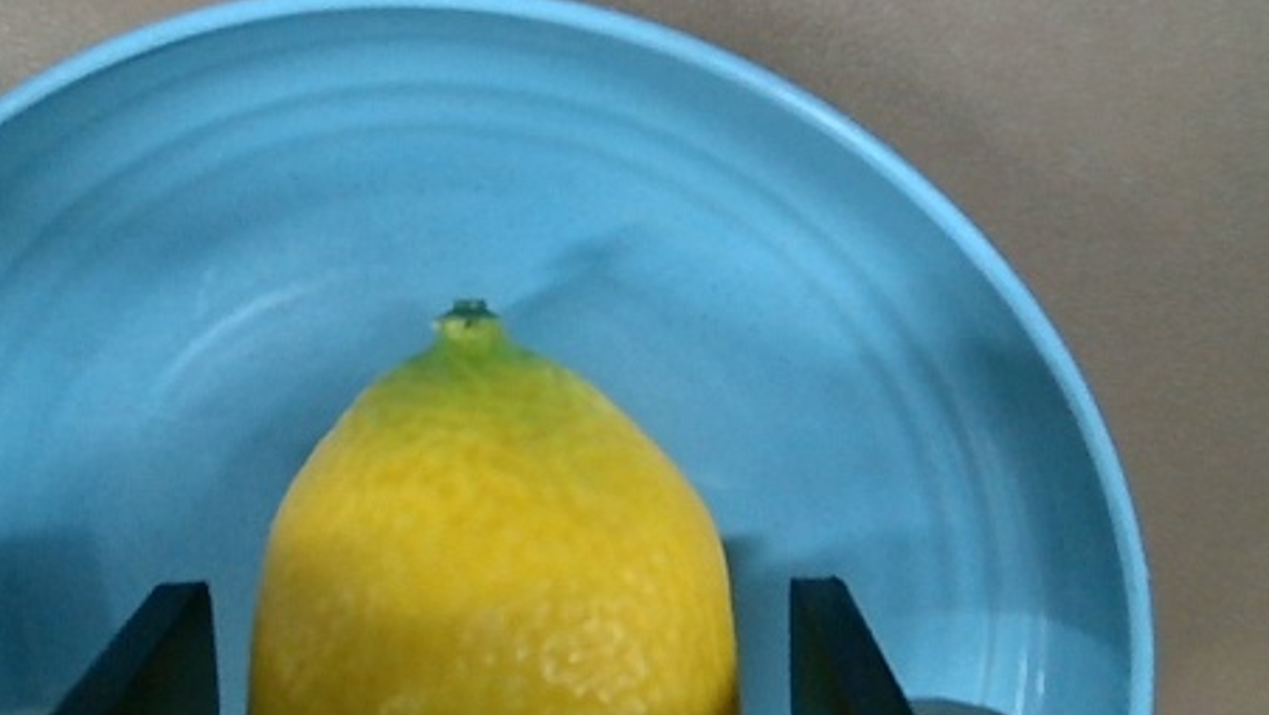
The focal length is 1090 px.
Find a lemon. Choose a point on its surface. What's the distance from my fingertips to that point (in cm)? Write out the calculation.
Where the fingertips would meet: pixel (503, 604), depth ~ 16.4 cm
Lemon: pixel (502, 629), depth ~ 11.2 cm
Forward = object depth - fingertip depth = 11.2 - 16.4 = -5.2 cm
Right of the fingertips ~ 0.3 cm
Down from the fingertips ~ -1.6 cm
Distance = sqrt(forward**2 + right**2 + down**2) = sqrt((-5.2)**2 + 0.3**2 + (-1.6)**2) = 5.4 cm
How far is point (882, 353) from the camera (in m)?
0.15
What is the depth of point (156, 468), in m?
0.17
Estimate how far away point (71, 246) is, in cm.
15.2
